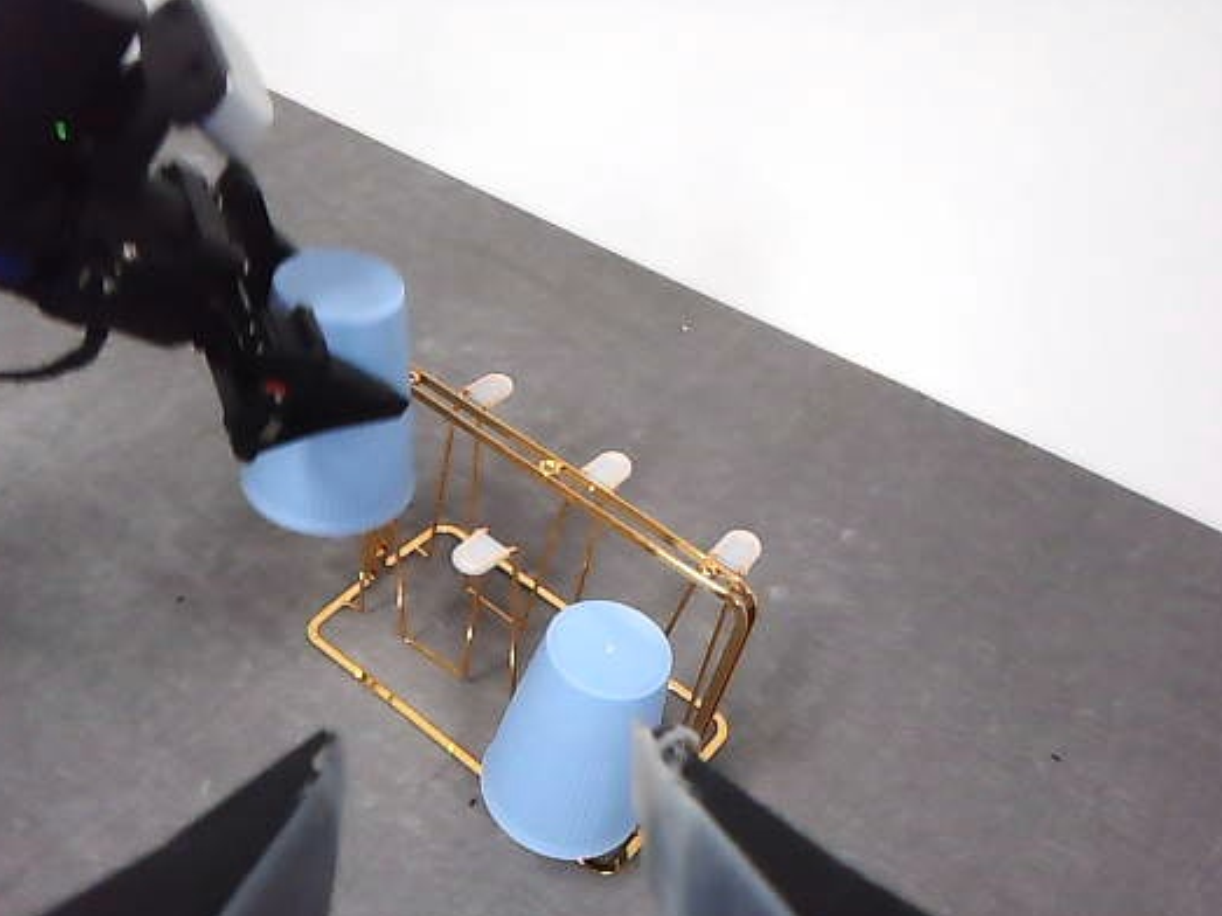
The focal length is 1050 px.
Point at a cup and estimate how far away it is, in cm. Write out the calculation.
Location: (554, 767)
Opposite edges: (544, 853), (605, 601)
Size in pixels = √((605 − 544)² + (853 − 601)²) = 259 px
True size ≈ 12.4 cm
Distance = focal length × true size ÷ size in pixels = 1050 × 12.4 ÷ 259 = 50.3 cm
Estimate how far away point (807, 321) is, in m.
0.87
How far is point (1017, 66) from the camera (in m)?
0.68
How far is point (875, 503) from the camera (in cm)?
74.7
